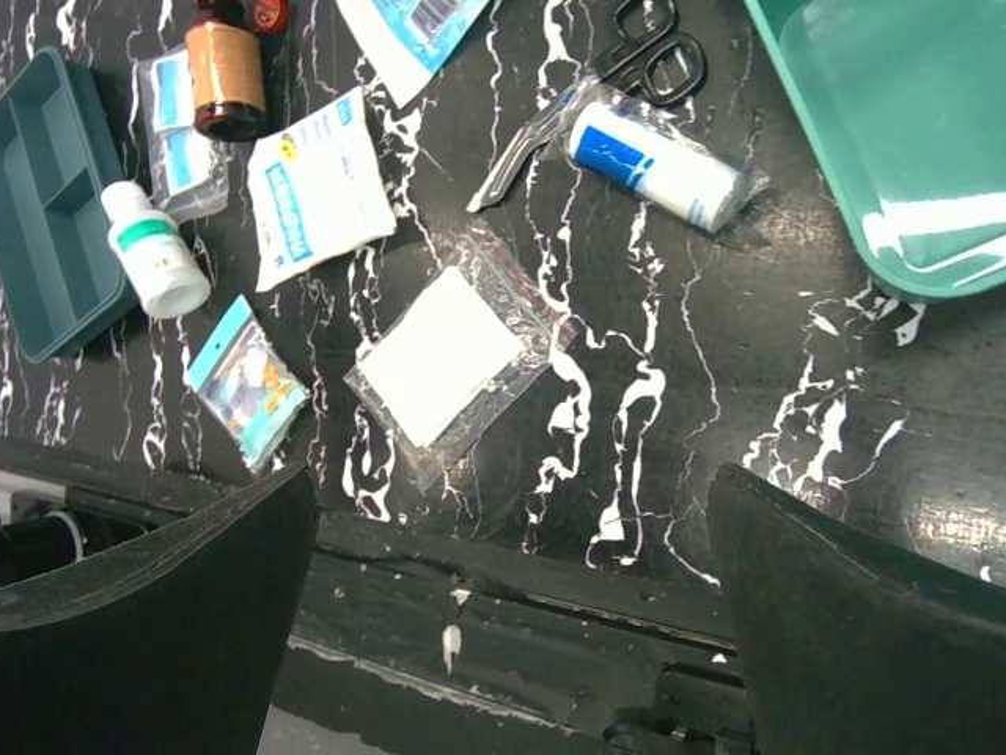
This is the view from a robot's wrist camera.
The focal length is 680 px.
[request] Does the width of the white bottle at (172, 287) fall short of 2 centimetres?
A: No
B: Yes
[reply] A
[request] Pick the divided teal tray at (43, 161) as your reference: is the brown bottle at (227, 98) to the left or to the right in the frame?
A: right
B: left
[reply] A
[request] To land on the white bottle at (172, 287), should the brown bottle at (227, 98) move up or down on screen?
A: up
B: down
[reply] B
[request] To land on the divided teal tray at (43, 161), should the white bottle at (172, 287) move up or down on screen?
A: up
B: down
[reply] A
